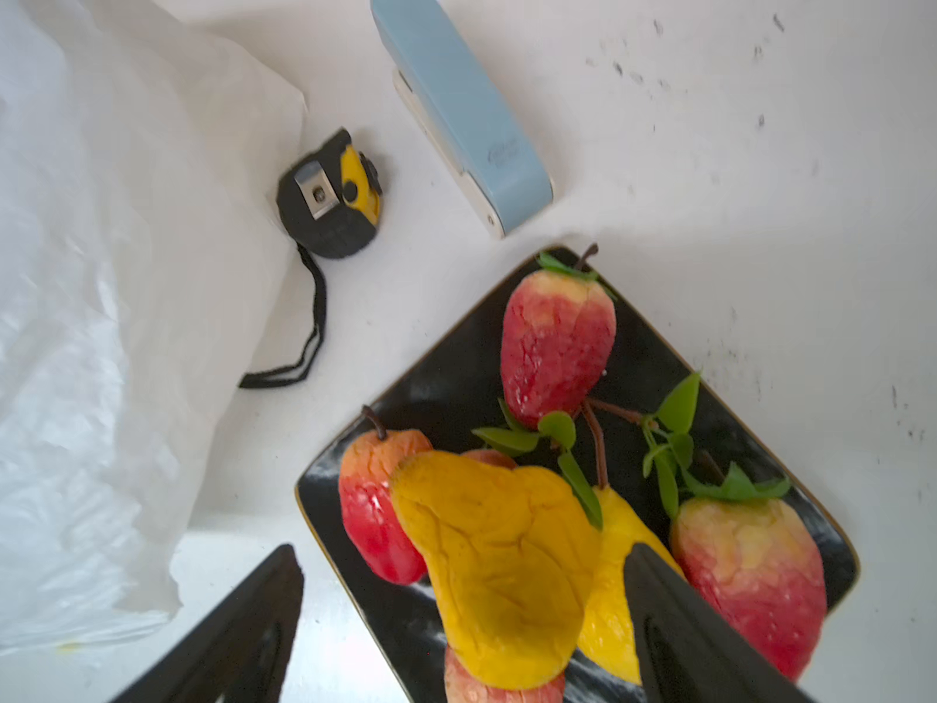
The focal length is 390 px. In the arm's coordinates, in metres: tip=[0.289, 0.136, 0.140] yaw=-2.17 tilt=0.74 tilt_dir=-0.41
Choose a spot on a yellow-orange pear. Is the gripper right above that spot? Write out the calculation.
Yellow-orange pear: pixel (495, 560)
Where the gripper would land: (477, 532)
Error right in the image ≈ 0.006 m
Error up in the image ≈ -0.007 m
Image right, in the arm's axes = (cos(yaw), sin(yaw)) = (cos(-2.17), sin(-2.17)) = (-0.564, -0.826)
Image up, in the arm's axes = (-sin(yaw), cos(yaw)) = (0.826, -0.564)
Move = error right · image right + error up · image up = 0.006 · (-0.564, -0.826) + (-0.007) · (0.826, -0.564) = (-0.009, -0.001) m
New position = tip + move = (0.289, 0.136) + (-0.009, -0.001) = (0.280, 0.135) m
Distance to move = √((-0.009)² + (-0.001)²) = 0.009 m
Lined up (within 0.02 m)? 0.009 < 0.02, so yes
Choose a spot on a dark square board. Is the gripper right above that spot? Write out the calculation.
Dark square board: pixel (435, 376)
Where the gripper would land: (477, 532)
Error right in the image ≈ -0.030 m
Error up in the image ≈ 0.064 m
Image right, in the arm's axes = (cos(yaw), sin(yaw)) = (cos(-2.17), sin(-2.17)) = (-0.564, -0.826)
Image up, in the arm's axes = (-sin(yaw), cos(yaw)) = (0.826, -0.564)
Move = error right · image right + error up · image up = -0.030 · (-0.564, -0.826) + 0.064 · (0.826, -0.564) = (0.070, -0.011) m
New position = tip + move = (0.289, 0.136) + (0.070, -0.011) = (0.359, 0.125) m
Distance to move = √(0.070² + (-0.011)²) = 0.071 m
Lined up (within 0.02 m)? 0.071 ≥ 0.02, so no
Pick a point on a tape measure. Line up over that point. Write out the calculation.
Tape measure: pixel (331, 195)
Where the gripper would land: (477, 532)
Error right in the image ≈ -0.094 m
Error up in the image ≈ 0.168 m
Image right, in the arm's axes = (cos(yaw), sin(yaw)) = (cos(-2.17), sin(-2.17)) = (-0.564, -0.826)
Image up, in the arm's axes = (-sin(yaw), cos(yaw)) = (0.826, -0.564)
Move = error right · image right + error up · image up = -0.094 · (-0.564, -0.826) + 0.168 · (0.826, -0.564) = (0.192, -0.017) m
New position = tip + move = (0.289, 0.136) + (0.192, -0.017) = (0.481, 0.119) m
Distance to move = √(0.192² + (-0.017)²) = 0.193 m
Lined up already (within 0.02 m)? 0.193 ≥ 0.02, so no
